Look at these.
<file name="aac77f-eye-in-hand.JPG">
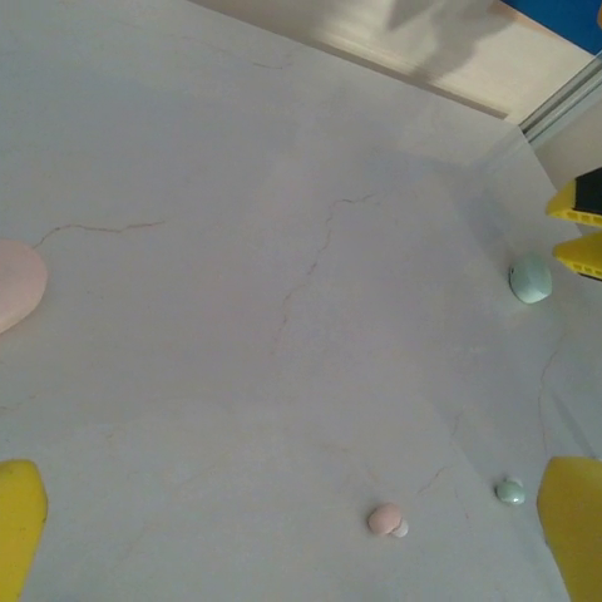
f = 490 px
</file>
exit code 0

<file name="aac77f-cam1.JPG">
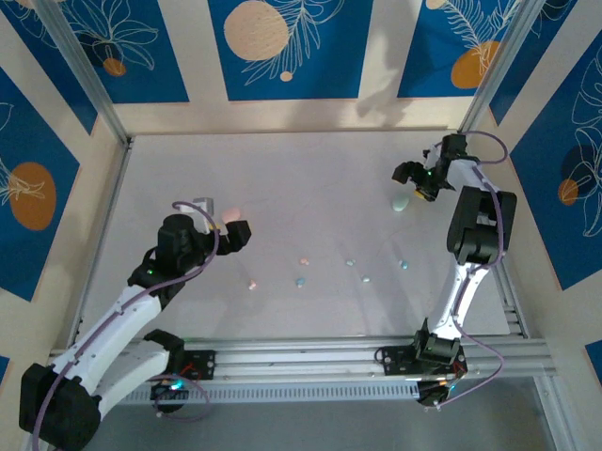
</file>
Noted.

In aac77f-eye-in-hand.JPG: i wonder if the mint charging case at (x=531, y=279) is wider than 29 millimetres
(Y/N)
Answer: Y
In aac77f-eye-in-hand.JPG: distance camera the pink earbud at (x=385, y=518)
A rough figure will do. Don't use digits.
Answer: three hundred millimetres
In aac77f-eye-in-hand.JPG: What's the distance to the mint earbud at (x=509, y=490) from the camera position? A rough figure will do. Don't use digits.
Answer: three hundred sixty-nine millimetres
